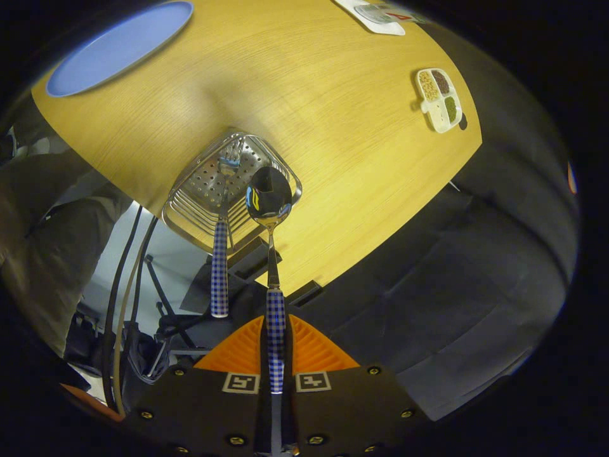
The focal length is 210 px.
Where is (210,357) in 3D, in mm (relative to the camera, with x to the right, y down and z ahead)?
(-44, 73, 75)

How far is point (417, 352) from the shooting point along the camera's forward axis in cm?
51.2

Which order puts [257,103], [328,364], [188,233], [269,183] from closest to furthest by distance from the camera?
[328,364], [269,183], [257,103], [188,233]

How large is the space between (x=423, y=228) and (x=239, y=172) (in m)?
0.61

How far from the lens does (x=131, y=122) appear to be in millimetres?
144

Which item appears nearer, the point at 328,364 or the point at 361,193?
the point at 328,364

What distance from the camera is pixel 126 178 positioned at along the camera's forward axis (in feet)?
0.60

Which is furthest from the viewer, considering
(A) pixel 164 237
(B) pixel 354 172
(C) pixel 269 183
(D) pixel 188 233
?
(A) pixel 164 237

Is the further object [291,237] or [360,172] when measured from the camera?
[291,237]

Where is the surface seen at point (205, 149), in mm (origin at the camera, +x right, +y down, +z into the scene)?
(-113, -109, 209)

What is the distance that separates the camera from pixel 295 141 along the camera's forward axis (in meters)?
0.25

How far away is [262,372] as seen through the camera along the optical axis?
0.227 feet

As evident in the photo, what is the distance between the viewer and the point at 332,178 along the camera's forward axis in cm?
30.4

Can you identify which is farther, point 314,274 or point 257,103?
point 314,274

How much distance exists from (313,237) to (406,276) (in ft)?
1.43

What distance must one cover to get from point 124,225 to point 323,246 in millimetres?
1209

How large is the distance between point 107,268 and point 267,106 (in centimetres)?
169.3

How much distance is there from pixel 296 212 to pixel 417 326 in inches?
23.72

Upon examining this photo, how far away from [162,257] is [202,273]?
0.32m

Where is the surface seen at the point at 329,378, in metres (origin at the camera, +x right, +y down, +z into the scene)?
(0.013, 0.068, 0.061)

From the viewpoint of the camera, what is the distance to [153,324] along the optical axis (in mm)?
1512

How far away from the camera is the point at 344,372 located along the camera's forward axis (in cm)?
6.5

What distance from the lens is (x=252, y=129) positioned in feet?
0.71
